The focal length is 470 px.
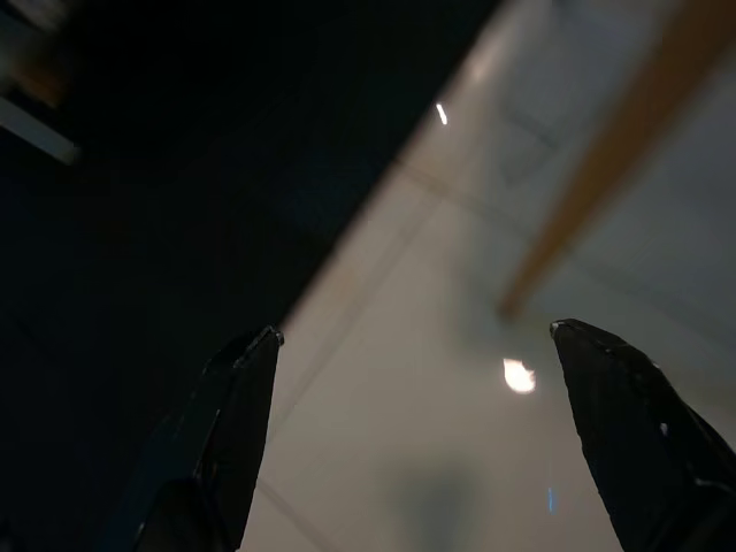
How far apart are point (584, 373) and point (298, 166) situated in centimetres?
84.4

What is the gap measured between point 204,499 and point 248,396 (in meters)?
0.023

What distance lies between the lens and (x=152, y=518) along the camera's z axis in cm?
6.0

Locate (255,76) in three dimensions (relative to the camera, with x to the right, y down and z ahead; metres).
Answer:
(-0.247, -0.423, 0.995)

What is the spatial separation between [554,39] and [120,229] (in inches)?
36.58

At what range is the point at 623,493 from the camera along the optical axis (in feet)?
0.266

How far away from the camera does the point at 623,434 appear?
82 millimetres

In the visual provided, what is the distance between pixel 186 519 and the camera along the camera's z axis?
67 mm

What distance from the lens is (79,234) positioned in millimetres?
1003

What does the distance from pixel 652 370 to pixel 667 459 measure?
18 mm

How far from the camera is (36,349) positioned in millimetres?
938

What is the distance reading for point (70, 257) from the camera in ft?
3.245

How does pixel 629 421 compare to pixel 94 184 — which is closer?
pixel 629 421

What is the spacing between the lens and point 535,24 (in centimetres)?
87.3

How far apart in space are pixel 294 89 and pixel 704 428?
3.243ft

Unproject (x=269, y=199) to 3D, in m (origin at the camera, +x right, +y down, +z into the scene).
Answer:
(-0.193, -0.142, 0.885)

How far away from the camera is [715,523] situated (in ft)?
0.215

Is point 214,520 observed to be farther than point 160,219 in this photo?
No

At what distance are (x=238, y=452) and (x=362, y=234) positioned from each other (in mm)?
736

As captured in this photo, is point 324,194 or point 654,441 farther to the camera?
point 324,194

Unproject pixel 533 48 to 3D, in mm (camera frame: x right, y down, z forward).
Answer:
(297, -417, 861)
